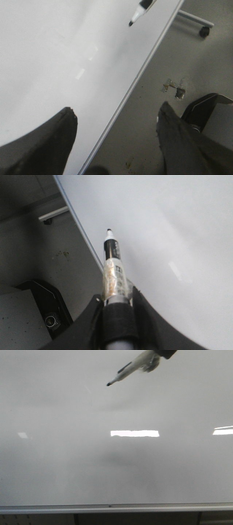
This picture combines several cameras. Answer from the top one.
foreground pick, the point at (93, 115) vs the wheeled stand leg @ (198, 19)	point at (93, 115)
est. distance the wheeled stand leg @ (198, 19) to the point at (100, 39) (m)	0.938
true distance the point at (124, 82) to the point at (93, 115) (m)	0.114
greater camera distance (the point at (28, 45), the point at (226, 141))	point at (226, 141)
